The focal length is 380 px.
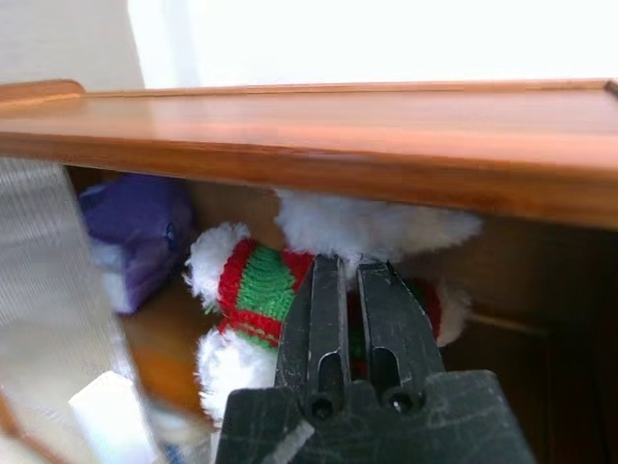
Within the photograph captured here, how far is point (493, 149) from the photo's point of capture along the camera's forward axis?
0.264ft

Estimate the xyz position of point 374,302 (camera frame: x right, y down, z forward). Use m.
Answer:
(0.015, 0.015, 0.084)

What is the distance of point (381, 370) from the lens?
0.239 feet

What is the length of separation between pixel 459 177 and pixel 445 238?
3.0cm

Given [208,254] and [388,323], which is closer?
[388,323]

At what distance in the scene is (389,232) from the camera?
0.339 feet

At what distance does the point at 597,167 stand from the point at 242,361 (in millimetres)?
100

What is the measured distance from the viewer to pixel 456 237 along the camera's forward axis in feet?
0.338

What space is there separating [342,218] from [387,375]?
4.6 cm

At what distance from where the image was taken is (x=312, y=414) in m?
0.059

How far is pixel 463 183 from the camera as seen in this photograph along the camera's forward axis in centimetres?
7.6

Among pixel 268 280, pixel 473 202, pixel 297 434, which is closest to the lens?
pixel 297 434

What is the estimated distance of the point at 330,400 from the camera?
0.061 metres

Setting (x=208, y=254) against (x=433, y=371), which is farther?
(x=208, y=254)

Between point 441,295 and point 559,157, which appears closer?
point 559,157

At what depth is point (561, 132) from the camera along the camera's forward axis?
93 millimetres

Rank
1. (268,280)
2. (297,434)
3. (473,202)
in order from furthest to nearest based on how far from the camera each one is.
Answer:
(268,280)
(473,202)
(297,434)

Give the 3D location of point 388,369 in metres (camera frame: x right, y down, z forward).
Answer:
(0.016, 0.026, 0.072)

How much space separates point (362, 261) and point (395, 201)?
0.024 m

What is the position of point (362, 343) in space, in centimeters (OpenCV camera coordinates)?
(1.3, 2.6, 8.9)

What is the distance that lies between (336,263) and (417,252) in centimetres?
2.3

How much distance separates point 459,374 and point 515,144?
53mm

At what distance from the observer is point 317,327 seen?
7.8cm
